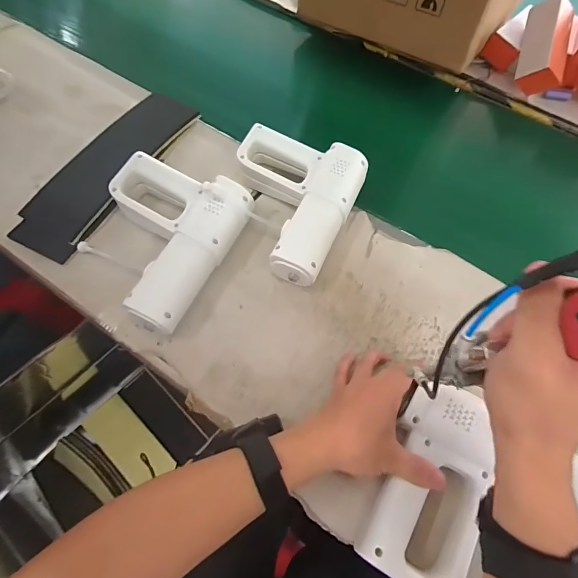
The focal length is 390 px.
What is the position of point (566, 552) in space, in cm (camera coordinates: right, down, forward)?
(15.6, 14.5, 23.0)

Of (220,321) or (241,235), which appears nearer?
(220,321)

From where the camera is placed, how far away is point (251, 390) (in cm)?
46.9

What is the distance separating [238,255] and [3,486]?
958mm

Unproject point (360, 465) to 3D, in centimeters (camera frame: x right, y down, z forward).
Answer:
(6.7, 16.0, 37.8)

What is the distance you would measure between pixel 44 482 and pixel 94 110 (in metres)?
0.96

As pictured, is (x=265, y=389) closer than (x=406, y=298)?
Yes

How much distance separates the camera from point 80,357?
940mm

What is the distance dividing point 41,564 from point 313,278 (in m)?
0.34

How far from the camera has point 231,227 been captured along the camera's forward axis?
505mm

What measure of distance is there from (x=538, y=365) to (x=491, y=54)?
0.80 meters

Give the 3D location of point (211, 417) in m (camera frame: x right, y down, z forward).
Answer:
(-0.086, 0.140, 0.461)

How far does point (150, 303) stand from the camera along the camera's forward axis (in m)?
0.46

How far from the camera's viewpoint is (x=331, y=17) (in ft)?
2.36

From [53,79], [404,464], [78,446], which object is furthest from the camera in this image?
[78,446]

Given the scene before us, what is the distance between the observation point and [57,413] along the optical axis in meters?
1.08

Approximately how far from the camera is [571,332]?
20.0 centimetres

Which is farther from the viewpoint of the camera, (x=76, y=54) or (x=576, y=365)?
(x=76, y=54)

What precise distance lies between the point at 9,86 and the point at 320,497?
0.83 metres

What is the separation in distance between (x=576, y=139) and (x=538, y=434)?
0.73 metres

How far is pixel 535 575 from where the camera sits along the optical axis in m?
0.24

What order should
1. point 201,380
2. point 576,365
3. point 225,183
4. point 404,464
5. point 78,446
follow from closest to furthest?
point 576,365, point 404,464, point 201,380, point 225,183, point 78,446

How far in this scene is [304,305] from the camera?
0.51 m
